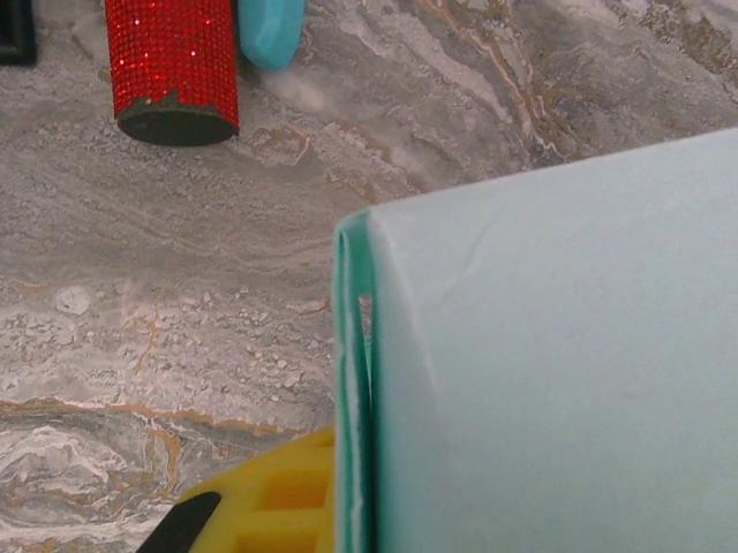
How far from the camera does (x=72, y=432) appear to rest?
0.514ft

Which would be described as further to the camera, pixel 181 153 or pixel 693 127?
pixel 693 127

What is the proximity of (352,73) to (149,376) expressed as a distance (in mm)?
145

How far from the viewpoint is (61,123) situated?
0.527 feet

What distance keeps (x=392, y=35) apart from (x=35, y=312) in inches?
6.98

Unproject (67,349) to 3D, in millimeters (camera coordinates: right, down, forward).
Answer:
(-108, 26, 158)

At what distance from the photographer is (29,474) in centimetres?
15.3

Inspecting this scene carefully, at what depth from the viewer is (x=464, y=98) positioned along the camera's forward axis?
0.204m

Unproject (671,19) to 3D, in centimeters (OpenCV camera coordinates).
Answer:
(15.8, -13.8, 23.9)

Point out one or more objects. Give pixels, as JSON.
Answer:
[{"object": "paper box", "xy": [554, 347]}]

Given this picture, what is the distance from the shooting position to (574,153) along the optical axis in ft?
0.714

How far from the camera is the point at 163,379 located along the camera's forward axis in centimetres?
16.5

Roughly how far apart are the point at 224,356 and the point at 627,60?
241 millimetres

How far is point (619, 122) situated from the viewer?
0.226 m

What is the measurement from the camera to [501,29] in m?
0.211

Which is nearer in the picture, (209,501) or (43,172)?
(209,501)

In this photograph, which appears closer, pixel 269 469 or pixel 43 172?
pixel 269 469

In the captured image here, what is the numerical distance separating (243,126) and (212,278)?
0.200ft
